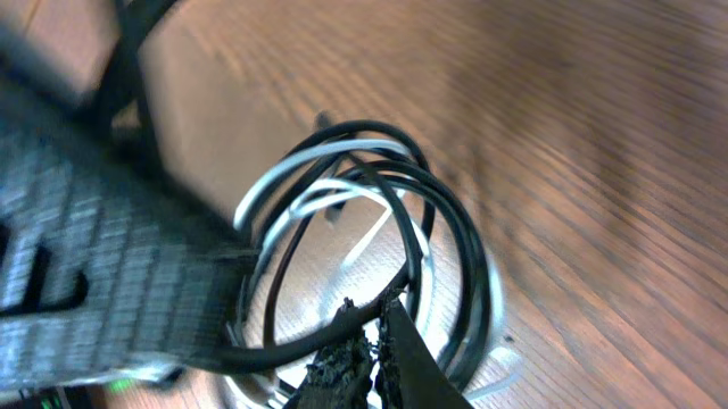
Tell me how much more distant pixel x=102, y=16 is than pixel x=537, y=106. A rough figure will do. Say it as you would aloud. Twenty-seven centimetres
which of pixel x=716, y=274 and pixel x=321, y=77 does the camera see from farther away Pixel x=321, y=77
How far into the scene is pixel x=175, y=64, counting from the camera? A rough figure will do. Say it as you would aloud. Forty-one centimetres
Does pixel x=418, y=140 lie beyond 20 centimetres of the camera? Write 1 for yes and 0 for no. 1
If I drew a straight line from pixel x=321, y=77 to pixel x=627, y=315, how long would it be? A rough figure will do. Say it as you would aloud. Twenty-seven centimetres
